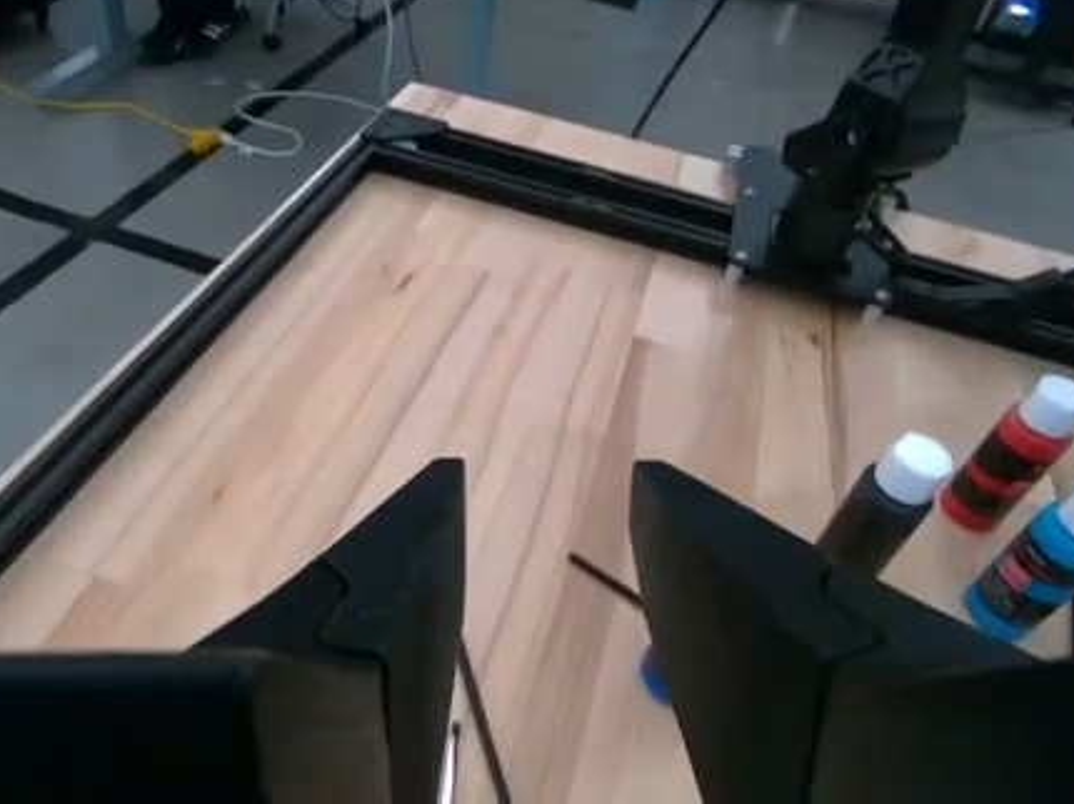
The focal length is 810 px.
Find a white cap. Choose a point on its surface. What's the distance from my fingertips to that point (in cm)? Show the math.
Where the fingertips would meet: at (553, 503), depth ~ 11.0 cm
White cap: at (912, 468), depth ~ 36.6 cm
Forward = object depth - fingertip depth = 36.6 - 11.0 = 25.6 cm
Right of the fingertips ~ 18.7 cm
Down from the fingertips ~ 2.9 cm
Straight-line distance = sqrt(forward**2 + right**2 + down**2) = sqrt(25.6**2 + 18.7**2 + 2.9**2) = 31.8 cm
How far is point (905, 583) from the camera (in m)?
0.435
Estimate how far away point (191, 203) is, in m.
2.092
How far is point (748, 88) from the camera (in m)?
3.091
